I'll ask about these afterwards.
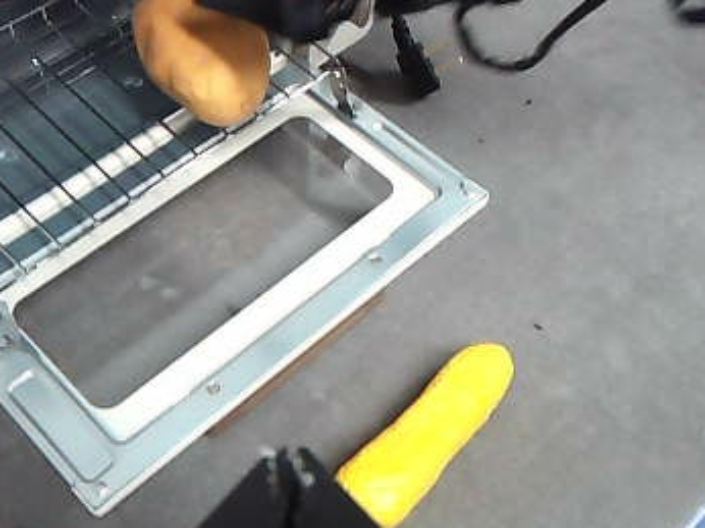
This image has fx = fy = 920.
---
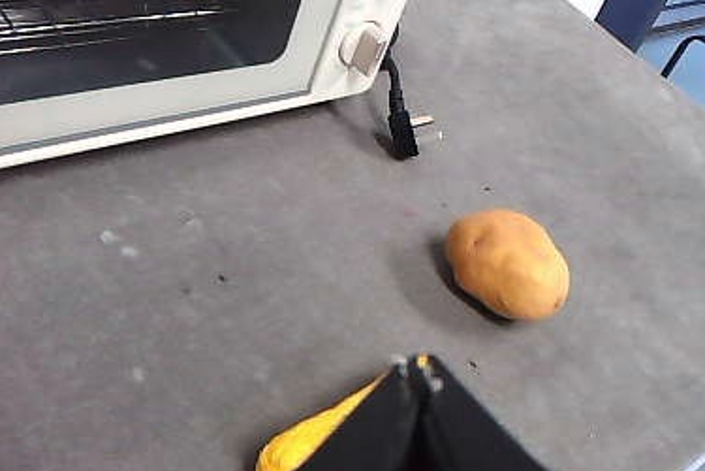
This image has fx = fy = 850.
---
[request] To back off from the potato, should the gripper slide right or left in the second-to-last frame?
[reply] right
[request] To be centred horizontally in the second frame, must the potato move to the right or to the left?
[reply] left
